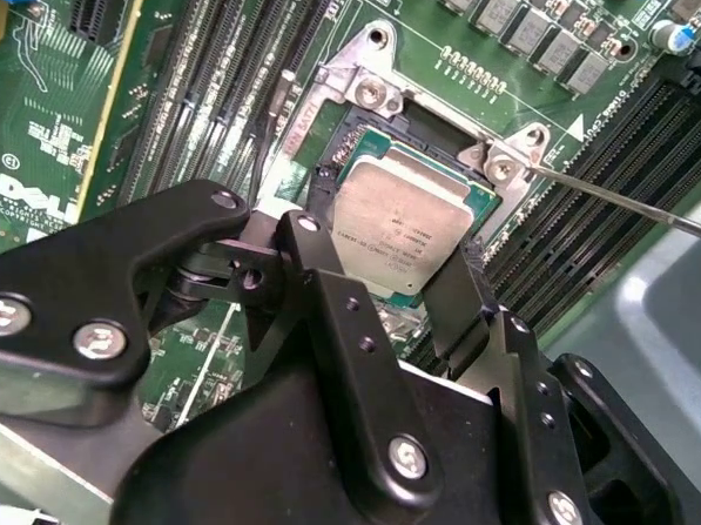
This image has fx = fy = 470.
Input: Estimate how far from the lens the point at column 658, row 253 is. In inches, please. Leave out the unit.
Output: 6.3
Input: Distance between the point at column 65, row 18 and the point at column 222, row 100 please
In inches, please. Leave out the unit.
Output: 1.8
Input: Guess how far the point at column 605, row 183 is from the lens. In inches, please. Leave out the unit.
Output: 5.7
Input: How much larger is the depth of the point at column 65, row 18 than that of the point at column 257, row 424 in inches? Leave out the unit.
Output: 2.3
Input: Of the point at column 222, row 100 and the point at column 132, row 92, which has the smaller depth?
Output: point at column 132, row 92
Input: More than 11 inches between the camera and the point at column 355, row 215? (yes/no)
Output: No
